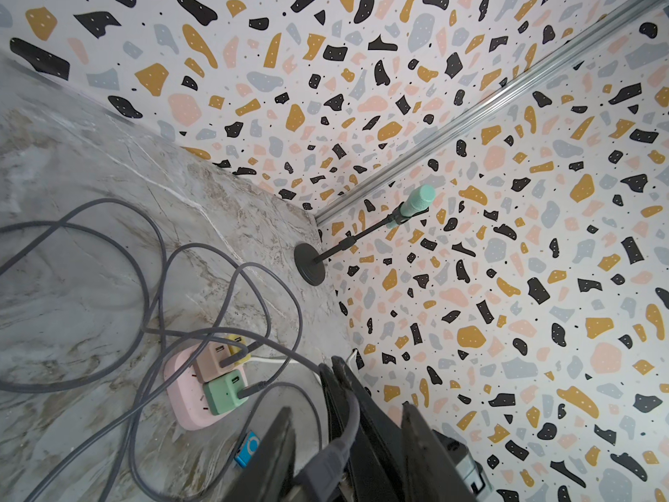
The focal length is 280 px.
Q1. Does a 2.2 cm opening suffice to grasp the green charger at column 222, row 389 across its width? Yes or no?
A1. No

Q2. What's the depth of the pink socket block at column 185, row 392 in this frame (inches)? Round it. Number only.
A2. 14

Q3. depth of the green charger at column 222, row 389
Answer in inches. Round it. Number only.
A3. 14

